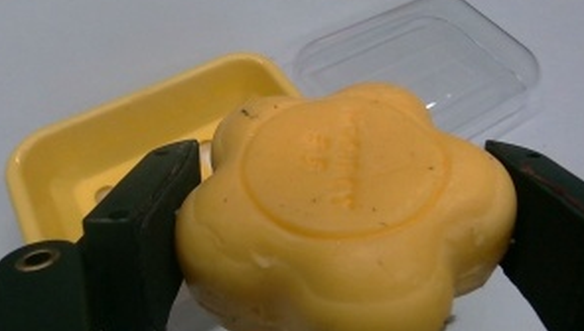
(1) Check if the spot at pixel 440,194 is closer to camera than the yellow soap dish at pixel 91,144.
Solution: Yes.
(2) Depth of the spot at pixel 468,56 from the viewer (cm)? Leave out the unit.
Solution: 27.3
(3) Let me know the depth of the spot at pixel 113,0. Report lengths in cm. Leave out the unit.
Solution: 28.9
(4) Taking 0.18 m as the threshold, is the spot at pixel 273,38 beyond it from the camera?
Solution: Yes.
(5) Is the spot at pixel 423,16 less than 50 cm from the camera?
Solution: Yes.
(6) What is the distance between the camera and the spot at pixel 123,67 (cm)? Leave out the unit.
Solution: 25.6
